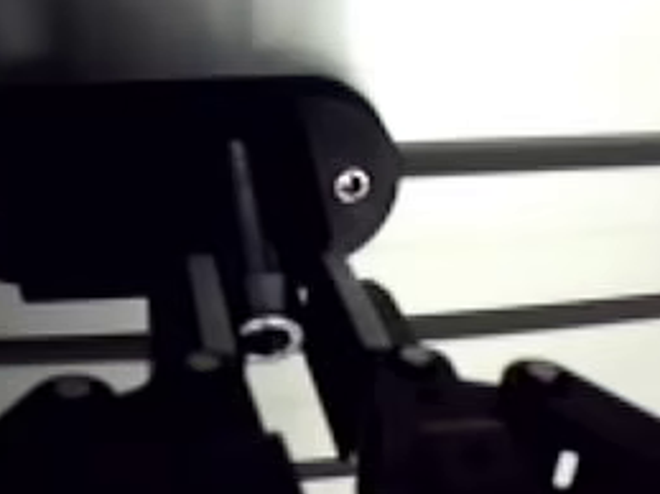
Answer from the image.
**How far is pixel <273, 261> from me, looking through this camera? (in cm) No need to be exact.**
19cm

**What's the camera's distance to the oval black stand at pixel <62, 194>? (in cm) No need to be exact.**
20cm

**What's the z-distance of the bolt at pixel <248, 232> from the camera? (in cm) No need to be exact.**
19cm

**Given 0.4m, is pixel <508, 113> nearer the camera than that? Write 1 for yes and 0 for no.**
1

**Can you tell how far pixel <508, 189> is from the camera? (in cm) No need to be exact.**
24cm

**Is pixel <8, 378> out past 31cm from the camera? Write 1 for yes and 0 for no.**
0

